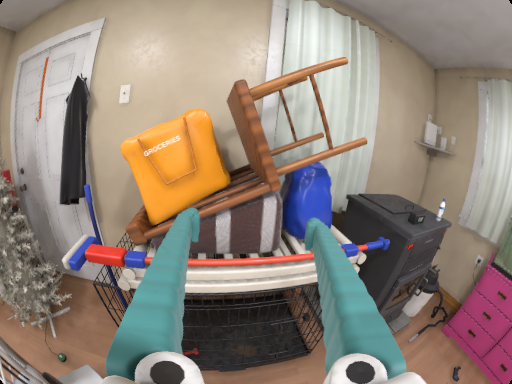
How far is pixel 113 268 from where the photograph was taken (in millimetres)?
1193

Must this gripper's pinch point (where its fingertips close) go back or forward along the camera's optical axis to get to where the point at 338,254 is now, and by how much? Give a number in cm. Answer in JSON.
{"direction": "back", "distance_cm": 14.8}

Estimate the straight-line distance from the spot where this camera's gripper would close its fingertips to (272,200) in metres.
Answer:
0.368

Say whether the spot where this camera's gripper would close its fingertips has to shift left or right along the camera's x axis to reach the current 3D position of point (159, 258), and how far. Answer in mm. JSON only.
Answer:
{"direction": "left", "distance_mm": 58}

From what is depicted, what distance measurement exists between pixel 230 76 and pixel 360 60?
917 millimetres

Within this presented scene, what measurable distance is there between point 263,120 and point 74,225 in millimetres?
1630

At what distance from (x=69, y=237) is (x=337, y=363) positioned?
189.1 centimetres

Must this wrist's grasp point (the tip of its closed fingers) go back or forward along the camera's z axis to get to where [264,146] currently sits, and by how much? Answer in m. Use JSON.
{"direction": "forward", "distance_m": 0.282}

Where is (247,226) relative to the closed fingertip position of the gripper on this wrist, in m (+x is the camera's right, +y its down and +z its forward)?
(-0.024, 0.061, 0.352)

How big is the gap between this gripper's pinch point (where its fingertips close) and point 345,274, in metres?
0.199

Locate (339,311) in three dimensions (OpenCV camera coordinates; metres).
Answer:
(0.040, 0.057, 0.073)

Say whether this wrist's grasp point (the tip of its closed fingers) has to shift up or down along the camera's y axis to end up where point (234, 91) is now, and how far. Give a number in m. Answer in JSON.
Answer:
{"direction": "up", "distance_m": 0.375}

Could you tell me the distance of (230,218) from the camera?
62.5 cm

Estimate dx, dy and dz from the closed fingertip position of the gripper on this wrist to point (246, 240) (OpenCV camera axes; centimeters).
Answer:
(-2.9, 11.5, 36.7)

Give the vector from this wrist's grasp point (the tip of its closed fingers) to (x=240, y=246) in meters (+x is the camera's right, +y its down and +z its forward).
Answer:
(-0.050, 0.138, 0.369)

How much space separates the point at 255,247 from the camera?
679 millimetres

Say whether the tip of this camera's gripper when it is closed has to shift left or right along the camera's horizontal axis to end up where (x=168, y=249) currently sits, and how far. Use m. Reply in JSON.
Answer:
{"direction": "left", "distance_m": 0.060}

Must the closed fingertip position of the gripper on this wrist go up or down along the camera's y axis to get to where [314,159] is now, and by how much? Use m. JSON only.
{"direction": "up", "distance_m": 0.172}

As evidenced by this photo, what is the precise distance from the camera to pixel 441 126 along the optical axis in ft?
4.327

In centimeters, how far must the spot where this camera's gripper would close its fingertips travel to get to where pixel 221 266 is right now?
35.8
